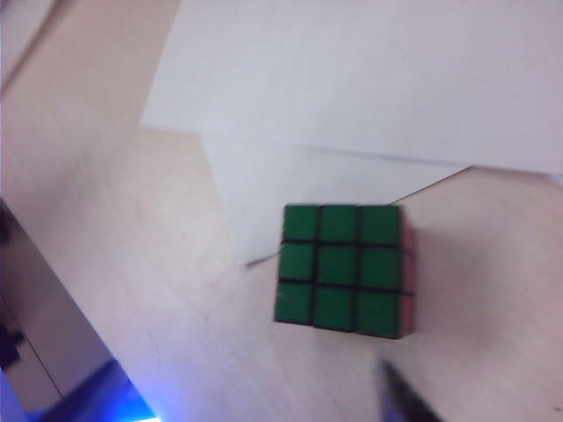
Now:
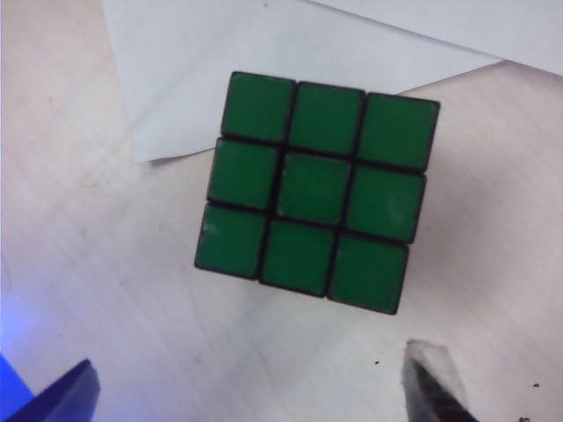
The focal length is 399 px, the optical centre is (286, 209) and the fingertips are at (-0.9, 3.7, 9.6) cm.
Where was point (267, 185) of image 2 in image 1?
[311, 264]
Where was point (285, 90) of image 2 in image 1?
[314, 211]
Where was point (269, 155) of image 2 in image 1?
[310, 248]
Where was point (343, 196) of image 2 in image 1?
[356, 265]
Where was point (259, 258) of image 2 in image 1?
[310, 310]
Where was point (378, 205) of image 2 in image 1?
[379, 268]
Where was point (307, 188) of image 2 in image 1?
[334, 263]
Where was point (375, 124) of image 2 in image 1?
[368, 221]
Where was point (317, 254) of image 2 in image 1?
[345, 303]
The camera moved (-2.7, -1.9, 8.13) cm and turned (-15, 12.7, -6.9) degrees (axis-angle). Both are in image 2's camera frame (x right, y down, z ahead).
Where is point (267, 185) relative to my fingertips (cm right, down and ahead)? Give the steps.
Match in image 1: (311, 264)
Lens distortion: small
Corrected for the turn = (311, 264) rotated by (15, -12.7, 6.9) degrees = (221, 156)
Shift in x = 221 - 267 = -46 px
Pixels from centre = 221 - 286 = -65 px
Depth = (focal length × move right - pixels from centre × move ahead) / shift = (399 × (-2.7) - (-65) × 8.13) / (-46) = (-1077.3 - (-528.45)) / (-46) = -548.85 / (-46) = 11.9 cm
Right of the camera = (x - centre x) × depth / focal length = (267 - 286) × 11.9 / 399 = -0.6 cm
Down from the camera = (y - centre y) × depth / focal length = (185 - 209) × 11.9 / 399 = -0.7 cm
Offset = (right, down, depth) - fingertips = (-0.6, -0.7, 11.9) - (-0.9, 3.7, 9.6) = (0.3, -4.4, 2.3) cm
Would the fingertips close on that exact spot? no
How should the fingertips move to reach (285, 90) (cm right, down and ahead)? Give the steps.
Match in image 1: (314, 211)
Lens distortion: small
Corrected for the turn = (314, 211) rotated by (15, -12.7, 6.9) degrees = (230, 102)
Shift in x = 230 - 285 = -55 px
Pixels from centre = 230 - 286 = -56 px
Depth = (focal length × move right - pixels from centre × move ahead) / shift = (399 × (-2.7) - (-56) × 8.13) / (-55) = (-1077.3 - (-455.28)) / (-55) = -622.02 / (-55) = 11.3 cm
Right of the camera = (x - centre x) × depth / focal length = (285 - 286) × 11.3 / 399 = 0.0 cm
Down from the camera = (y - centre y) × depth / focal length = (90 - 209) × 11.3 / 399 = -3.4 cm
Offset = (right, down, depth) - fingertips = (0.0, -3.4, 11.3) - (-0.9, 3.7, 9.6) = (0.9, -7.1, 1.7) cm
Would the fingertips close on that exact spot? no
